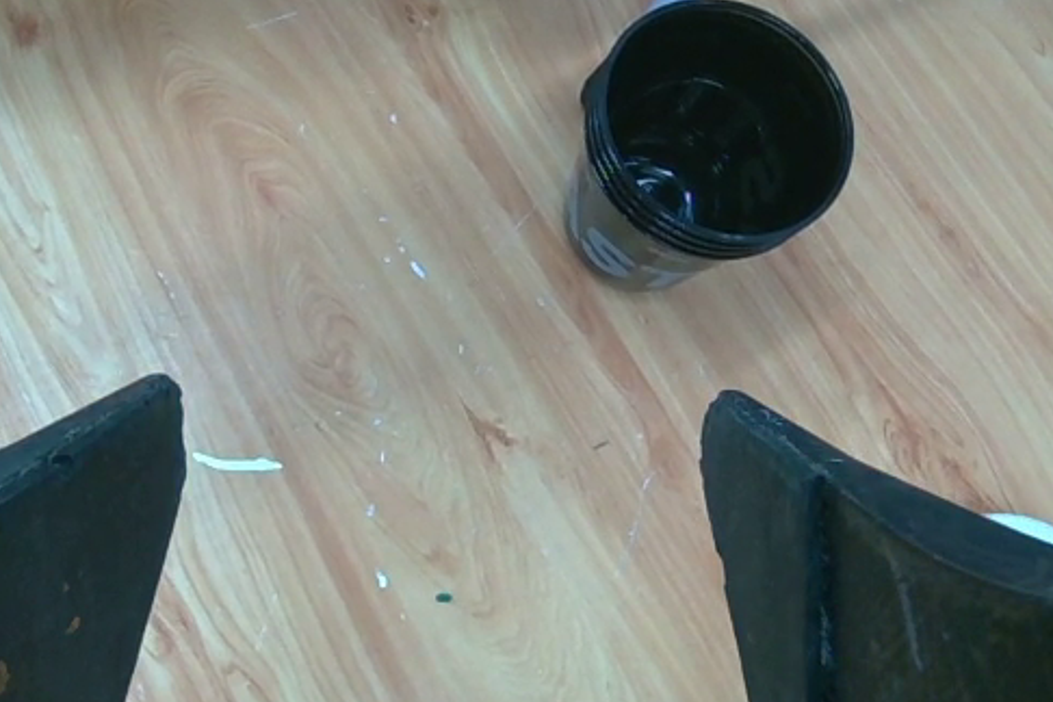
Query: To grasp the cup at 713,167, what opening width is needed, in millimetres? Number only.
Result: 95
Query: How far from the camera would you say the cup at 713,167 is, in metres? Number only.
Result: 0.373
